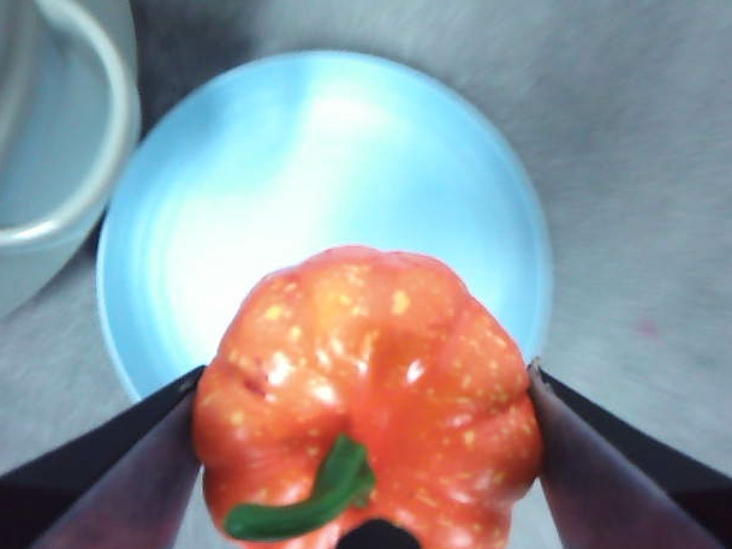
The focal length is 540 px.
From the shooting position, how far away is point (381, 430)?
0.10 meters

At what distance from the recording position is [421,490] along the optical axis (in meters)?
0.10

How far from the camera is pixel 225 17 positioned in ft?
0.86

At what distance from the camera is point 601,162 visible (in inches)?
11.05

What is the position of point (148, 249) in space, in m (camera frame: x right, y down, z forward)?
(-0.101, -0.012, 0.253)

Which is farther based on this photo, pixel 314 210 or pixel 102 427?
pixel 314 210

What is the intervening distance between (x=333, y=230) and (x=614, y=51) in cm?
17.1

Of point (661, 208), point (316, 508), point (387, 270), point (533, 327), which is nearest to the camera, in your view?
point (316, 508)

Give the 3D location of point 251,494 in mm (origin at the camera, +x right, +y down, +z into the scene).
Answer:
(-20, 39, 97)

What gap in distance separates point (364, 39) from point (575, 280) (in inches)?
6.39

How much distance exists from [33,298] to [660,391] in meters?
0.32

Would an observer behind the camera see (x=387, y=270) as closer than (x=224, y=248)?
Yes

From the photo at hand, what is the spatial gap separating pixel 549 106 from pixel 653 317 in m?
0.12

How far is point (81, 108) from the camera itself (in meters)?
0.17

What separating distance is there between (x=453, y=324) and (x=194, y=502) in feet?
0.72

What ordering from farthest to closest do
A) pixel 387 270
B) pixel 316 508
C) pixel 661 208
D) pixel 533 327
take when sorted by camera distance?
pixel 661 208
pixel 533 327
pixel 387 270
pixel 316 508

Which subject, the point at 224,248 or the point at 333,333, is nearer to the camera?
the point at 333,333

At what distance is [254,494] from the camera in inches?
3.82

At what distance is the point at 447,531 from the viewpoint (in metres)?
0.10

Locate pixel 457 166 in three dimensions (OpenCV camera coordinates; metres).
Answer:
(0.045, -0.053, 0.267)

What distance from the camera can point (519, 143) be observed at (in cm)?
27.6

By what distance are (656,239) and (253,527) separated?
10.75 inches

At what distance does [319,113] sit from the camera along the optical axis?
0.26 meters
